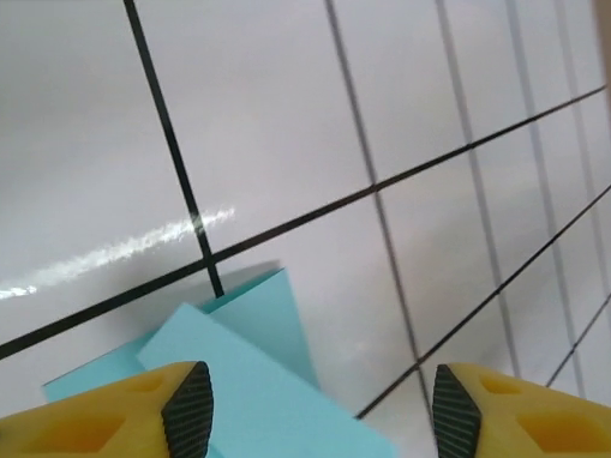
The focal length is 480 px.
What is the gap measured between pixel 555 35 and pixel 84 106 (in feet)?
1.33

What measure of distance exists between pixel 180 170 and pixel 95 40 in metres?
0.05

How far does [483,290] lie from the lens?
308 millimetres

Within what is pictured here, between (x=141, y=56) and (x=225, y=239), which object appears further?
(x=225, y=239)

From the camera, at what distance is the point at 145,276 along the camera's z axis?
0.16m

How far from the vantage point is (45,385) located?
143mm

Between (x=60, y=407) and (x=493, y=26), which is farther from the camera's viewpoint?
(x=493, y=26)

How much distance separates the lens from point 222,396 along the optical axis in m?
0.16

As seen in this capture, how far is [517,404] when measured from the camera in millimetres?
72

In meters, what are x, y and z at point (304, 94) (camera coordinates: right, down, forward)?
(-0.001, -0.061, 0.211)

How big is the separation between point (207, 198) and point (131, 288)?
42 mm

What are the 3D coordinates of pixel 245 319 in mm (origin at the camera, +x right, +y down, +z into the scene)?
(-24, 36, 189)

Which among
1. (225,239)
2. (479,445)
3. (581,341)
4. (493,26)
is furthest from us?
(581,341)

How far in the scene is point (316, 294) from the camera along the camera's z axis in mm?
214

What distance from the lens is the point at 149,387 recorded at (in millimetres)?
80

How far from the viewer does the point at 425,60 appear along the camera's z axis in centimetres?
27.3

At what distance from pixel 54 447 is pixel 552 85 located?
0.44m

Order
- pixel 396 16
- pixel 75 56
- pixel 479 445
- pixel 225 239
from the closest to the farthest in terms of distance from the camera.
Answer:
pixel 479 445 < pixel 75 56 < pixel 225 239 < pixel 396 16

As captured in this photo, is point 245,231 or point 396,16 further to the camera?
point 396,16

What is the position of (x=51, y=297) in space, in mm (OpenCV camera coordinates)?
(-77, 21, 144)

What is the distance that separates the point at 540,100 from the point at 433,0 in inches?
6.02

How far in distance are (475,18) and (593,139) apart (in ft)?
0.75

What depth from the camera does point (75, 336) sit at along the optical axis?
0.15 meters
